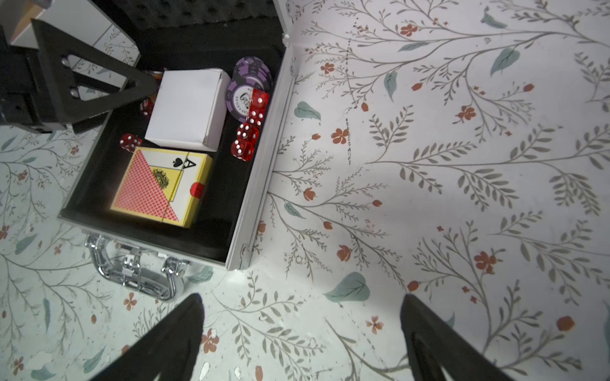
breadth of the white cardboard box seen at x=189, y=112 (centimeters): 7.7
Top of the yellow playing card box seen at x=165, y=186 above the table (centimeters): 3.4
